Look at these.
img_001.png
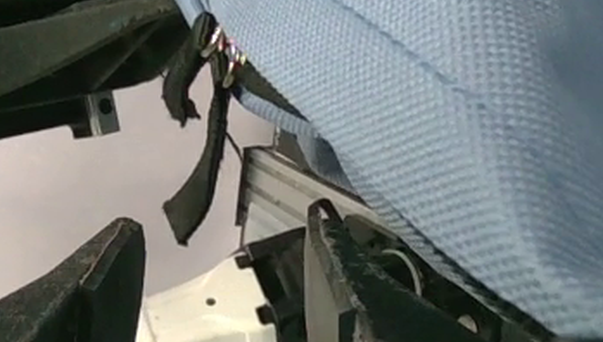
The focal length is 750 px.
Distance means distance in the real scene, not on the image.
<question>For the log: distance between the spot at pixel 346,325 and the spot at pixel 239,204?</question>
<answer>Just about 31.7 inches.</answer>
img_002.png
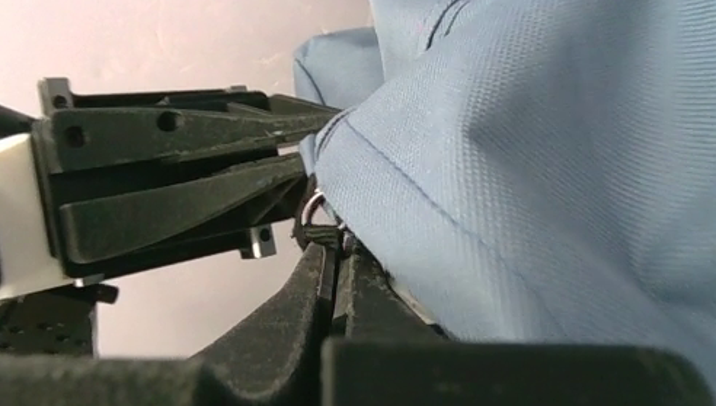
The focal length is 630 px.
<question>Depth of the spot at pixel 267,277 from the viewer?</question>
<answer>Looks like 32.4 inches.</answer>
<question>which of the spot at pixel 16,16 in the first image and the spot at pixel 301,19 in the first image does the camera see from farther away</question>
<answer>Looks like the spot at pixel 16,16 in the first image.</answer>
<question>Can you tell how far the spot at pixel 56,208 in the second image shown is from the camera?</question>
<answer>That's 9.0 inches.</answer>
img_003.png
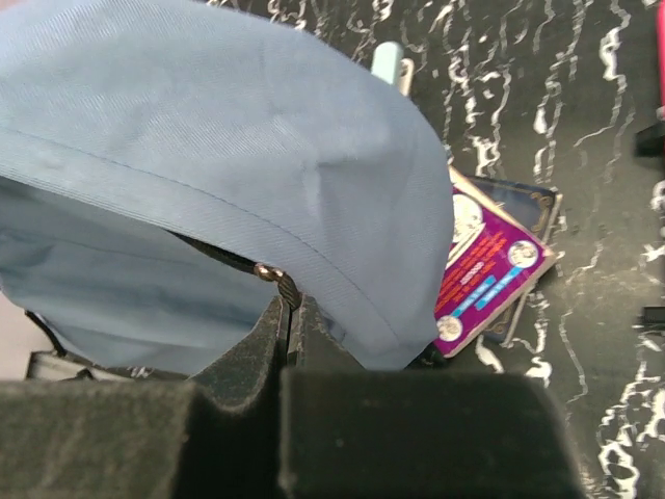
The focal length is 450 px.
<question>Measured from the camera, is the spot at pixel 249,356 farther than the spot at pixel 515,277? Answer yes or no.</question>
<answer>no</answer>
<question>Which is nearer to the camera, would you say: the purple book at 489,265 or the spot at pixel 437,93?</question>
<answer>That would be the purple book at 489,265.</answer>
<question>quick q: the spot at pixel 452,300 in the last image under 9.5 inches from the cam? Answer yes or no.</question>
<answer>no</answer>
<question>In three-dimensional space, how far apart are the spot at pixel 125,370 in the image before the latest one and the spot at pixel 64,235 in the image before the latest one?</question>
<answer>Best guess: 8.5 inches.</answer>
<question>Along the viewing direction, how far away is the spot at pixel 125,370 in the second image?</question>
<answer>The camera is 1.3 inches from the spot at pixel 125,370 in the second image.</answer>
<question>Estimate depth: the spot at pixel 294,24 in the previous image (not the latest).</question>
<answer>Estimated at 30.7 inches.</answer>
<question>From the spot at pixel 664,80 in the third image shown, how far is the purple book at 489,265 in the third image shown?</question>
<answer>Just about 8.3 inches.</answer>
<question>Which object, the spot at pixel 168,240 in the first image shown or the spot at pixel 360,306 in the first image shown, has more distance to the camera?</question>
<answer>The spot at pixel 168,240 in the first image shown is further away.</answer>
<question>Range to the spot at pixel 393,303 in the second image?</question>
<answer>Close to 3.9 inches.</answer>
